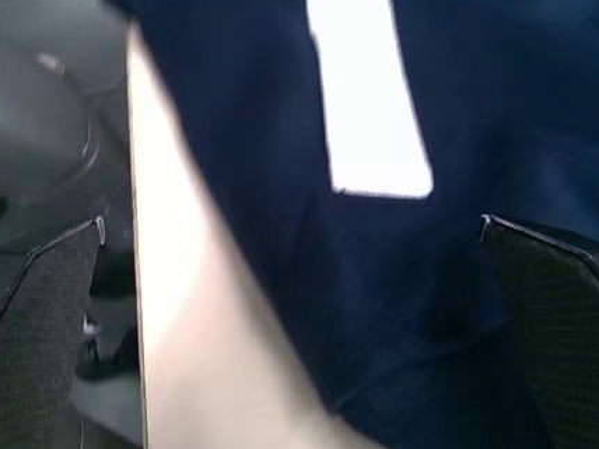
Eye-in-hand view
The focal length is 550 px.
how far away is point (2, 348) from the camera in this shot
In centimeters, please. Answer: 6.2 cm or so.
Tell me the distance from the camera to point (434, 210). In centimeters, please. Answer: Approximately 13.6 cm.
In the actual world, point (322, 368) is how far from point (456, 189) (centimeters)? Answer: Estimated: 5.4 cm.
Point (322, 368) is how far from the camera (centimeters)? Answer: The camera is 12.4 cm from point (322, 368).
Am I right that point (487, 232) is closer to the camera than point (203, 425), or not? Reply YES or NO. Answer: YES
Point (147, 337) is how far from the camera (centimeters)? Answer: Depth: 13.1 cm.
What is the direct line distance between point (434, 210) and point (487, 232) (centimeters)? Answer: Looks like 3.2 cm.
What's the distance to point (456, 189) from the camera position (centimeters)? Answer: It's 13.9 cm away.
